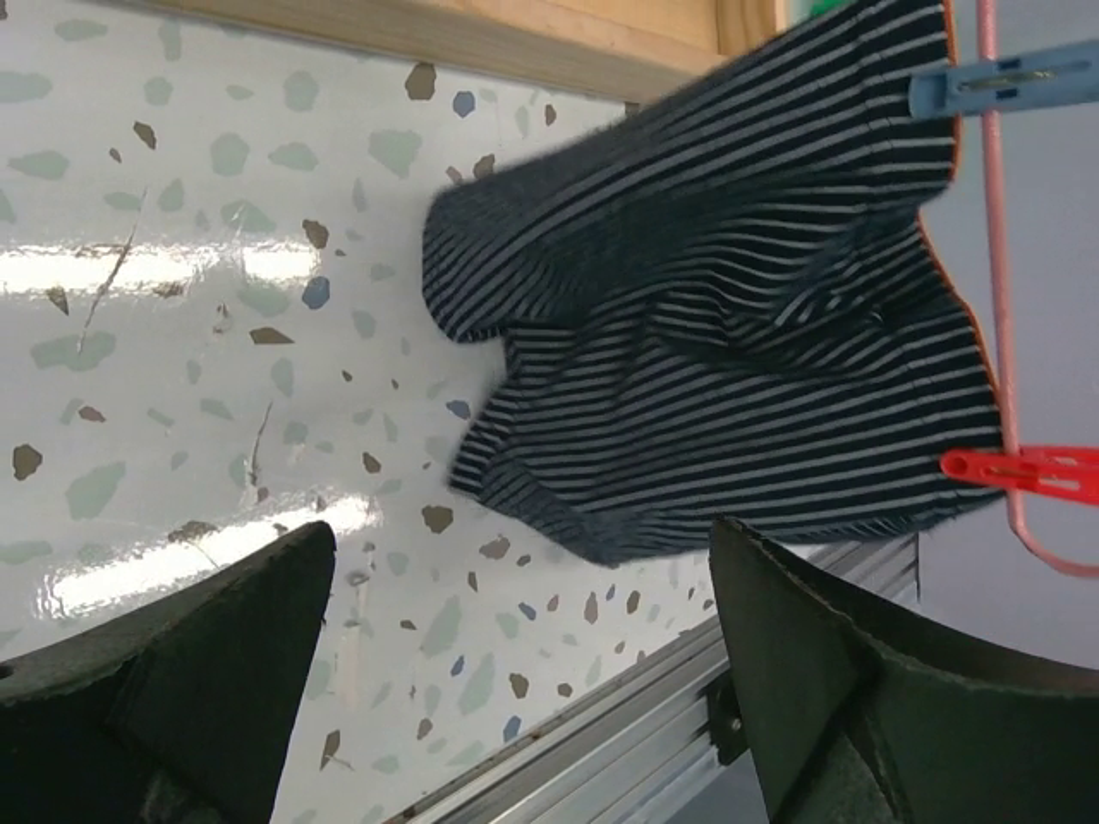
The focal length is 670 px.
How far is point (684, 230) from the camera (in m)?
0.247
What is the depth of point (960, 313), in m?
0.214
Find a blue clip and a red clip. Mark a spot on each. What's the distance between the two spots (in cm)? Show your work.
Blue clip: pixel (1048, 78), depth ≈ 16.1 cm
Red clip: pixel (1062, 472), depth ≈ 20.0 cm
Offset in the image plane ≈ 10.4 cm
Depth offset = 20.0 − 16.1 = 3.9 cm
Distance = √(offset in the image plane² + depth offset²) = √(10.4² + 3.9²) = 11.1 cm
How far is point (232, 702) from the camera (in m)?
0.099
